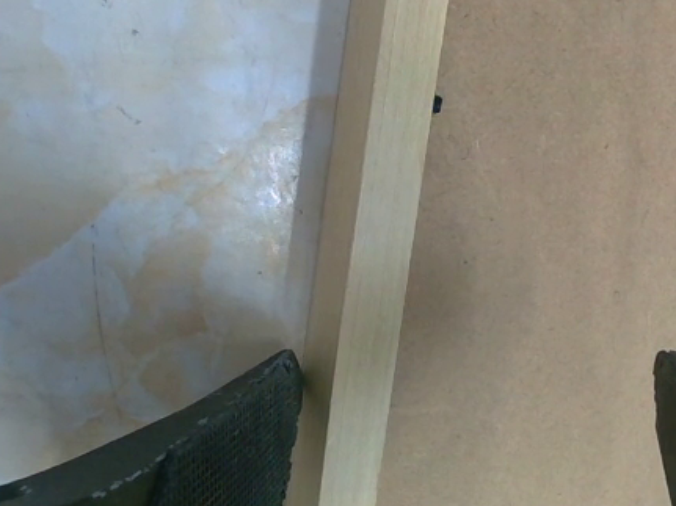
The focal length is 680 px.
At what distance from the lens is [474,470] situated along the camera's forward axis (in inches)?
7.03

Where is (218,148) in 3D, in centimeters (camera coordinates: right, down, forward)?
(-2.3, -2.1, 14.3)

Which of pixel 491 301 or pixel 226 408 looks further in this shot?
pixel 491 301

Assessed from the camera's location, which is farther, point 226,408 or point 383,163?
point 383,163

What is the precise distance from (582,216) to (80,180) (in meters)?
0.12

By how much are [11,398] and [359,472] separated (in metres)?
0.07

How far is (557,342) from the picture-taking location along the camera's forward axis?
0.609 feet

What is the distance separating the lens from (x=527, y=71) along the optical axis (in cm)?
16.6

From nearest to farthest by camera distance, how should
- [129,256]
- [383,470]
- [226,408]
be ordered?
[226,408]
[129,256]
[383,470]

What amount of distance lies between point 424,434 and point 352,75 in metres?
0.09

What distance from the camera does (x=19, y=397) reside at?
0.436ft

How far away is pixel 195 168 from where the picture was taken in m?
0.14

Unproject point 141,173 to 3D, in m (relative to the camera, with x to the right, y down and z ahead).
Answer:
(-0.035, -0.015, 0.137)

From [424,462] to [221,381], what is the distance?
5.7cm

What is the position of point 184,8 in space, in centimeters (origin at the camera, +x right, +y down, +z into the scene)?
(-2.8, -4.5, 13.6)

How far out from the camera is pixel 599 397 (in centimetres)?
19.9

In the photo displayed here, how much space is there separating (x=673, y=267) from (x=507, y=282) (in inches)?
2.88

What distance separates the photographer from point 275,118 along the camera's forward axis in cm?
14.7

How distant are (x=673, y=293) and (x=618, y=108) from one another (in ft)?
0.22

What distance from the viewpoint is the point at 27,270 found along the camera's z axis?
131 mm

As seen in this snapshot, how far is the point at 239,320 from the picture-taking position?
15.0cm

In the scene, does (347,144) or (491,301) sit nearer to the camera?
(347,144)

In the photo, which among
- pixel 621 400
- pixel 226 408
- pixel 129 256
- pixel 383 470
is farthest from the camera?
pixel 621 400
